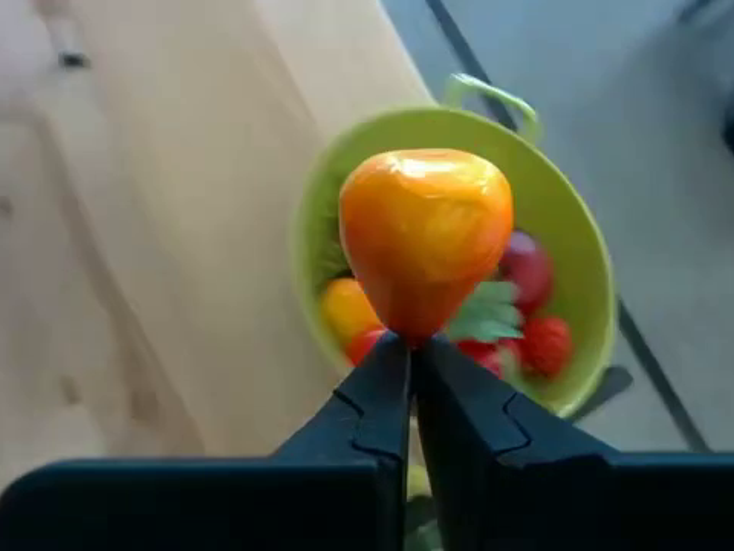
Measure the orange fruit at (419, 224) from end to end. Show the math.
True span ≈ 3.3 cm
Edges: (364, 287), (479, 158)
Apparent span = √((479 − 364)² + (287 − 158)²) = 173 px
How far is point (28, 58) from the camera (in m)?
0.402
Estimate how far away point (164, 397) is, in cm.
35.1
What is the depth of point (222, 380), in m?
0.368
